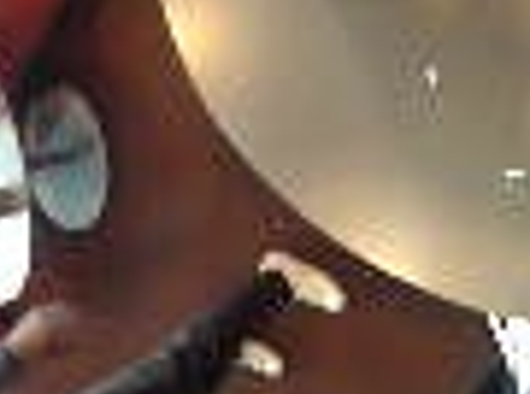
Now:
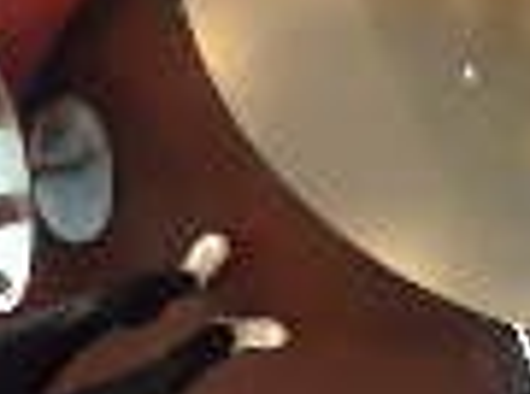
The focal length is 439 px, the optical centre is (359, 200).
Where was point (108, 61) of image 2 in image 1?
[100, 50]
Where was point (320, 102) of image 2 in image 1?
[293, 103]
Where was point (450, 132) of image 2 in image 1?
[417, 131]
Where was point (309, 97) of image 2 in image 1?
[282, 97]
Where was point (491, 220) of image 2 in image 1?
[458, 216]
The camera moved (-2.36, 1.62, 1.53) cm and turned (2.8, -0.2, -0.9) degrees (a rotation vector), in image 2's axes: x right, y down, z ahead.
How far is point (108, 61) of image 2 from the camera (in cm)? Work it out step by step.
In image 1: (100, 50)
Lens distortion: too large to triangulate
Depth ≈ 147.6 cm
